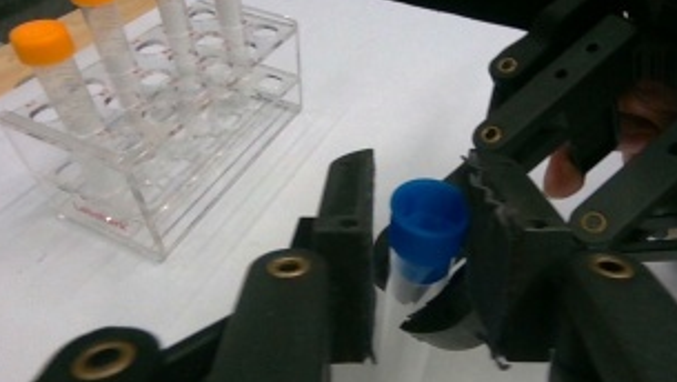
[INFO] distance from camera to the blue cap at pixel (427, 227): 9.8 centimeters
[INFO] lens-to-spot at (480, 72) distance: 40.1 centimeters
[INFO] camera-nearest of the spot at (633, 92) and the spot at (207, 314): the spot at (633, 92)
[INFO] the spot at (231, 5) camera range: 30.3 centimeters
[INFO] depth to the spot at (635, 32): 12.0 centimeters
